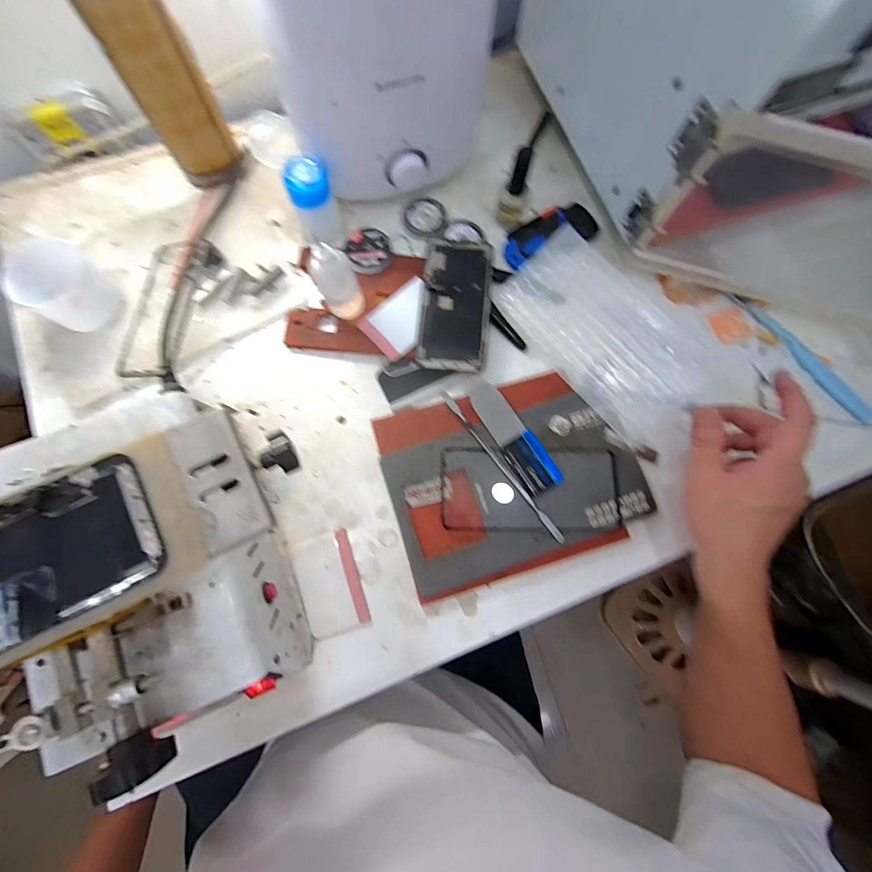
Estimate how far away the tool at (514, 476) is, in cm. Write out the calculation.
Edge pixels: (445, 393), (564, 542)
True span parallel to the image plane ≈ 17.3 cm
Span in pixels = √((564 - 445)² + (542 - 393)²) = 191 px
Focal length ≈ 400 px
Distance from the camera = focal length × true span / span in pixels = 400 × 17.3 / 191 = 36.2 cm
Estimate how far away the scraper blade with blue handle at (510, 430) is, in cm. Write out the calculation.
Edge pixels: (472, 383), (551, 488)
True span parallel to the image plane ≈ 12.2 cm
Span in pixels = √((551 - 472)² + (488 - 383)²) = 131 px
Distance from the camera = focal length × true span / span in pixels = 400 × 12.2 / 131 = 37.3 cm
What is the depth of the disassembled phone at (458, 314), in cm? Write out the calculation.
Edge pixels: (461, 242), (447, 371)
True span parallel to the image plane ≈ 13.0 cm
Span in pixels = √((461 - 447)² + (371 - 242)²) = 130 px
Distance from the camera = focal length × true span / span in pixels = 400 × 13.0 / 130 = 40.0 cm
